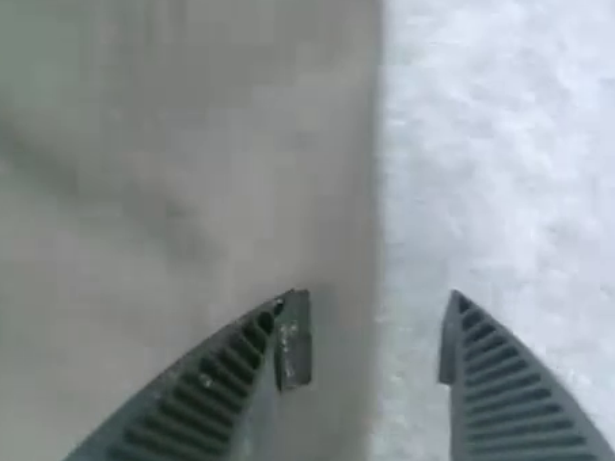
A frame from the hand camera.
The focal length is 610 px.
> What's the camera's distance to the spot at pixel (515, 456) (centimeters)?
8.5
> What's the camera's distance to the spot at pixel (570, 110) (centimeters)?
21.2
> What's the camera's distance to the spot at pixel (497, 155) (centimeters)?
20.2
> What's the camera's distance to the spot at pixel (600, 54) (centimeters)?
21.3
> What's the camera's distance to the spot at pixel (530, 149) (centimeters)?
20.7
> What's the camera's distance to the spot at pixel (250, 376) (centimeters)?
10.8
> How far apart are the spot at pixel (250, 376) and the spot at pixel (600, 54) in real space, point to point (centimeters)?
18.0
